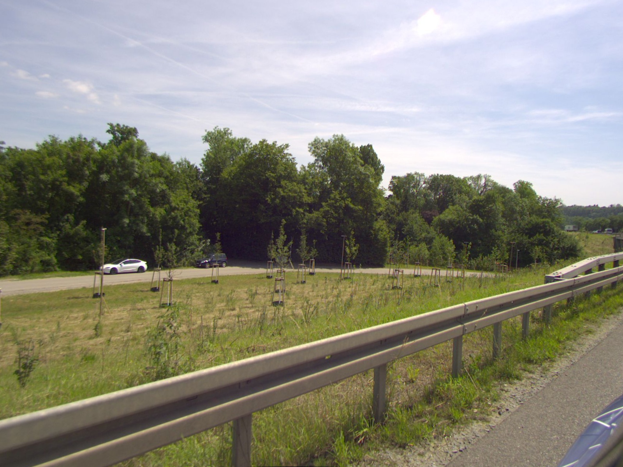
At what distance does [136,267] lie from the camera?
39523mm

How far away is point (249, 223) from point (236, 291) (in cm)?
2816

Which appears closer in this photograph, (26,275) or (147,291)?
(147,291)

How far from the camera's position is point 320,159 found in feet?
203

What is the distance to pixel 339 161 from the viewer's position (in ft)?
199

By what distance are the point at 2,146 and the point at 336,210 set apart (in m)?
42.4

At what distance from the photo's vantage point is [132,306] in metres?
22.3

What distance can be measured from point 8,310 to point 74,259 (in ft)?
53.3

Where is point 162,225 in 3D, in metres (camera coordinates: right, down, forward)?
(-17.22, -0.86, 43.99)

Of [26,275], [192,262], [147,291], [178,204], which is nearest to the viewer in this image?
[147,291]

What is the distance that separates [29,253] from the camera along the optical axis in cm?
3451

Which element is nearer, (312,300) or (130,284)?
(312,300)

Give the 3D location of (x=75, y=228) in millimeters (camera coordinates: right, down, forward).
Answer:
(-23355, -462, 37262)

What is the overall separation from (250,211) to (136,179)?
17130 mm

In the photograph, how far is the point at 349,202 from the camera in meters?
57.1

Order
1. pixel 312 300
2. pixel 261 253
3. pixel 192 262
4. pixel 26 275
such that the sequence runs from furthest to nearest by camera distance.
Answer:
1. pixel 261 253
2. pixel 192 262
3. pixel 26 275
4. pixel 312 300

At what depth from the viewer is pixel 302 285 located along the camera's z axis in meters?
35.3

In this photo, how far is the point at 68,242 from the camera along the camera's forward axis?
1499 inches

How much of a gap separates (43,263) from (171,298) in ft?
62.2

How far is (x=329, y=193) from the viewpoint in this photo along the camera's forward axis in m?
59.2

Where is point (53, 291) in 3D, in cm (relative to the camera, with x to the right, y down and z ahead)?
(-1985, 427, 2893)

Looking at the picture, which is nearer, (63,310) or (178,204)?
(63,310)

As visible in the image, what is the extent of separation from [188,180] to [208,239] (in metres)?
10.3
